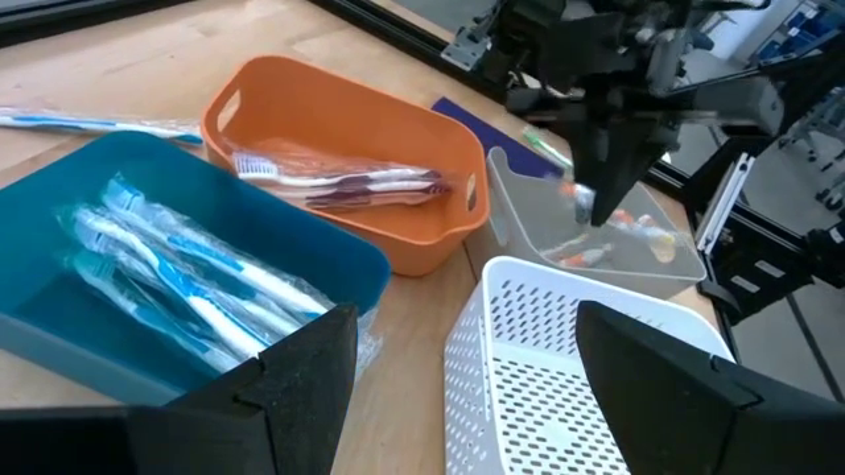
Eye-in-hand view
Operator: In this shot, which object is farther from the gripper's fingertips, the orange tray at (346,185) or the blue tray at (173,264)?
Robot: the orange tray
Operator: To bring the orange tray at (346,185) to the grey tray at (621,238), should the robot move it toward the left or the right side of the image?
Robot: right
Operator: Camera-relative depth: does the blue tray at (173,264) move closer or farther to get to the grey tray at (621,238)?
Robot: farther
